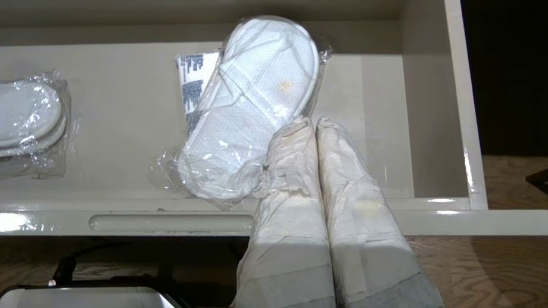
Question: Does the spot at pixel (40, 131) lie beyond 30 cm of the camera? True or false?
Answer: true

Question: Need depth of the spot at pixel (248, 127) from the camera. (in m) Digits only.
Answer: 0.419

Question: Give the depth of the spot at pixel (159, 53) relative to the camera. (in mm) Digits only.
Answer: 549

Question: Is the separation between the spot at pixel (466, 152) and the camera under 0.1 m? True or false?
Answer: false

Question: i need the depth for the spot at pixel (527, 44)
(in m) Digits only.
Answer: 0.943

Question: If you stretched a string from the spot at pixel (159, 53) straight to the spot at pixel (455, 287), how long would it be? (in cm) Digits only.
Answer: 74.0

